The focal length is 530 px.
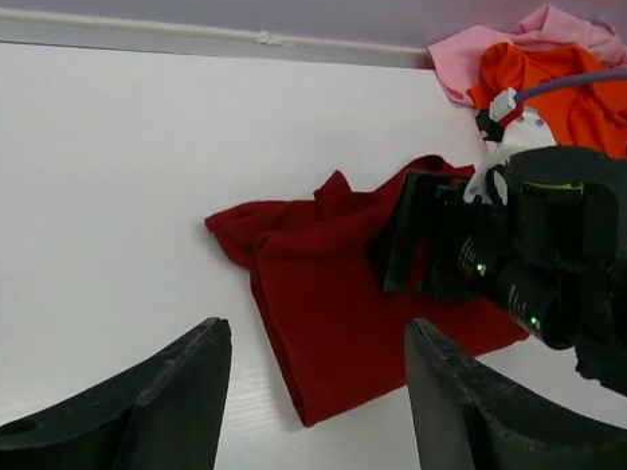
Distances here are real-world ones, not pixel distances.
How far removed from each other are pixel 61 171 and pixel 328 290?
23.5cm

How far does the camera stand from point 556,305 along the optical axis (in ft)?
1.00

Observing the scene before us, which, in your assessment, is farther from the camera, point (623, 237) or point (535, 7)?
point (535, 7)

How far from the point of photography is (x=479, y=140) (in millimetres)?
621

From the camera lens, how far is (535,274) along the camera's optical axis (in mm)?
320

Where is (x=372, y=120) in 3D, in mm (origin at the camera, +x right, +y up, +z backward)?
(64, 123, -572)

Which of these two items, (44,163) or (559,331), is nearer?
(559,331)

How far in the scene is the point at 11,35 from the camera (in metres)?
0.47

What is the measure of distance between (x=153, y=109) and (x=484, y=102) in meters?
0.38

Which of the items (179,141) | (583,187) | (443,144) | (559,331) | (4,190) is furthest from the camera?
(443,144)

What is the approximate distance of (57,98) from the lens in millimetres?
454

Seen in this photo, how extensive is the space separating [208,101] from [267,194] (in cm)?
10.6

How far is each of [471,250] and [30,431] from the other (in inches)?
13.26

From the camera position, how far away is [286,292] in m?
0.43

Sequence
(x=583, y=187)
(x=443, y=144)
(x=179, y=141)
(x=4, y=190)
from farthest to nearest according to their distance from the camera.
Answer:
(x=443, y=144)
(x=179, y=141)
(x=4, y=190)
(x=583, y=187)

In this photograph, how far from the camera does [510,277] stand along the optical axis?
13.17 inches

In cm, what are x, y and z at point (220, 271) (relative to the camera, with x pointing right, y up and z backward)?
(-7.7, -3.1, -44.4)

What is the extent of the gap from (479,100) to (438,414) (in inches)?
23.30

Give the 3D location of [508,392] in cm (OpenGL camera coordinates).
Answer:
(3.3, -2.7, -8.6)

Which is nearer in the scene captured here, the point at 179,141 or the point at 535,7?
the point at 179,141

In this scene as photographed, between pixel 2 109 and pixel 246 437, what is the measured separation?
32.3 centimetres

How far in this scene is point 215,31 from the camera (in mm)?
549

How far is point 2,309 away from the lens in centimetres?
37.6
